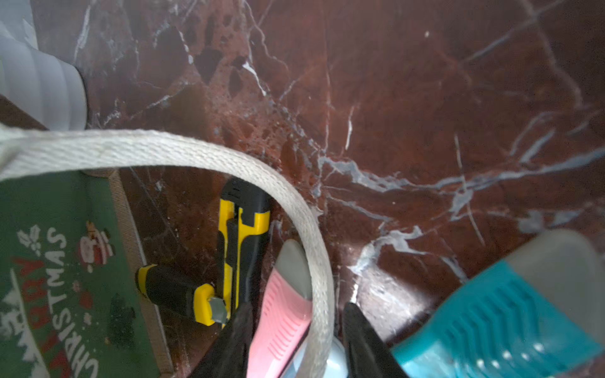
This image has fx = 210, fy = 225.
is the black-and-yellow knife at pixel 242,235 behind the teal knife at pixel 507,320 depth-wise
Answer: yep
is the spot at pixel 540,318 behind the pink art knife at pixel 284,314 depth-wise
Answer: nope
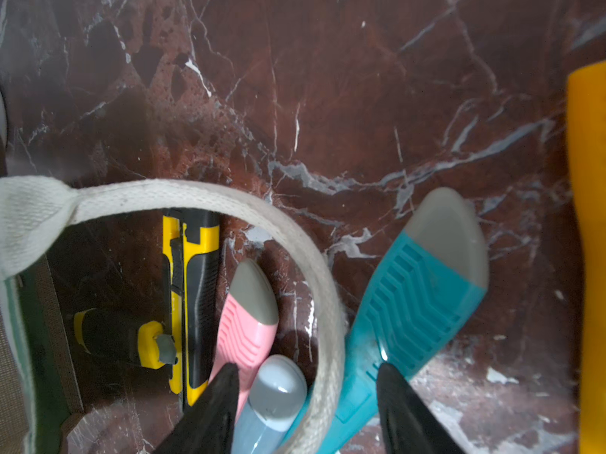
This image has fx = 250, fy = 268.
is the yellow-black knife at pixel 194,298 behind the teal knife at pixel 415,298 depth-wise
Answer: yep
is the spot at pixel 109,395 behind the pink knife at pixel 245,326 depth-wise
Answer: yep
